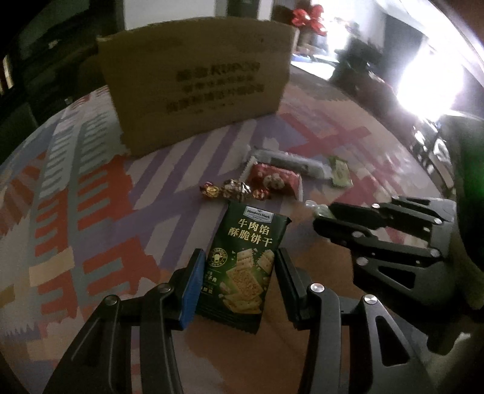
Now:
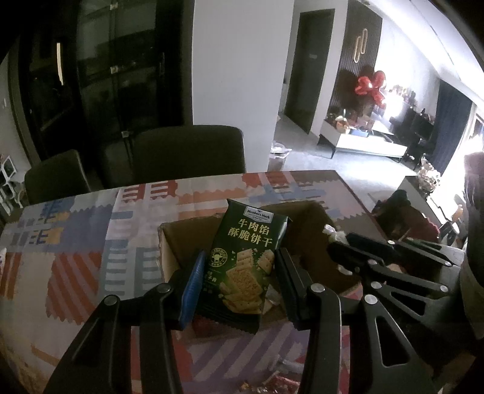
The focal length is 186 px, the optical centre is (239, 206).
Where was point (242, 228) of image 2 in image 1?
moved
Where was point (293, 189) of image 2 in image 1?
hidden
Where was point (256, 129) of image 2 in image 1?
hidden
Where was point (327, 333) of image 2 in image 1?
on the gripper
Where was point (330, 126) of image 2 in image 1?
hidden
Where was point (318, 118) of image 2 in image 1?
hidden
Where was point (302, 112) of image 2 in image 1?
hidden
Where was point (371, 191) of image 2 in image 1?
hidden
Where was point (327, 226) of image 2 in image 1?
moved
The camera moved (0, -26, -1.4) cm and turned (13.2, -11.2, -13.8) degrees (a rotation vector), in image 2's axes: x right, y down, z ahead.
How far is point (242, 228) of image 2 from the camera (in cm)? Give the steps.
Match in image 1: it moved, so can't triangulate
Estimated depth ~ 12.7 cm
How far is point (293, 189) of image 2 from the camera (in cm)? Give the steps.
Match in image 1: hidden, so can't triangulate
Estimated depth ~ 52.7 cm
